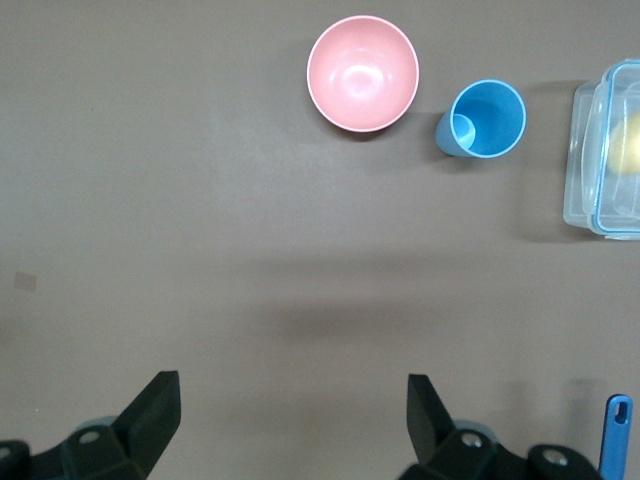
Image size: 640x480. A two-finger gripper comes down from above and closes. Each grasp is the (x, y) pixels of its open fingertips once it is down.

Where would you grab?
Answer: [[454, 89], [474, 166]]

